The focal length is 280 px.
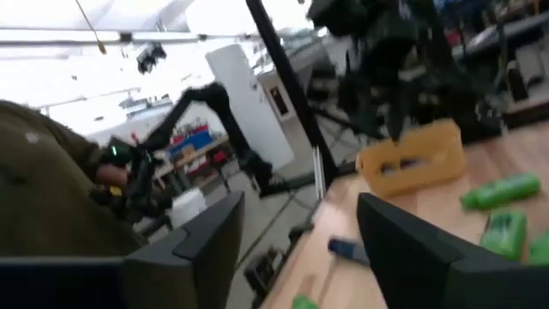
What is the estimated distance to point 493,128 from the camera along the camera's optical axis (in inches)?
24.25

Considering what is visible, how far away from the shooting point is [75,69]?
3623 mm

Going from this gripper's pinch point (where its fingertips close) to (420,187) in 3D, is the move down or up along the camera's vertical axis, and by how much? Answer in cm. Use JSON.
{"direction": "down", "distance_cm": 4.1}

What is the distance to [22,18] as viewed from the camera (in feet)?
9.448

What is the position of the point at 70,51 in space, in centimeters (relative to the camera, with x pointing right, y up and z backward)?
(-254.8, 131.6, -344.7)

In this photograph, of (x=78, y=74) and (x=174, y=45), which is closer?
(x=78, y=74)

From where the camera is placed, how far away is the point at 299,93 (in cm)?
78.8

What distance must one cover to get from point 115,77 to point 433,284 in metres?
4.548

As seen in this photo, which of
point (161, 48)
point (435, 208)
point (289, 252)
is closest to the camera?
point (435, 208)

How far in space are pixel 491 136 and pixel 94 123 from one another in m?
4.259

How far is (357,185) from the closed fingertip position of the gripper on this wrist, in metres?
0.636

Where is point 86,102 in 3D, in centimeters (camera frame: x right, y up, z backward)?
(-250.8, 73.1, -367.3)

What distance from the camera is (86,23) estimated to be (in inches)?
127.09

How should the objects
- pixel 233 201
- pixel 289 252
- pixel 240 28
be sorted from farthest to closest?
pixel 240 28 → pixel 289 252 → pixel 233 201

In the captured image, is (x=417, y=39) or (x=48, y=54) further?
(x=48, y=54)

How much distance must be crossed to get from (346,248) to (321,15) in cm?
34.7

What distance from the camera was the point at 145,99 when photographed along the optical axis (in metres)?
4.020

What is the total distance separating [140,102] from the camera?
398.7 cm

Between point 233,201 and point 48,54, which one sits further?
point 48,54

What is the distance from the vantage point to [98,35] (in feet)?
10.723

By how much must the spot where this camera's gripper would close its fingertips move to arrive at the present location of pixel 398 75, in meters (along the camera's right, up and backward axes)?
(0.147, 0.123, -0.248)

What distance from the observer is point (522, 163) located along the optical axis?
0.481m

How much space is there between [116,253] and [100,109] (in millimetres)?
3930

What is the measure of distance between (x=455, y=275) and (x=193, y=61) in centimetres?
462.8

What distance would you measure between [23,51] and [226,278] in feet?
14.169

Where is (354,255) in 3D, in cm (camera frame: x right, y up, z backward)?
(12.2, -15.1, -43.2)

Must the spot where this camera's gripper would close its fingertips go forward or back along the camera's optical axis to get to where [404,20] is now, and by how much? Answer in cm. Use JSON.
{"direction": "forward", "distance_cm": 21.0}
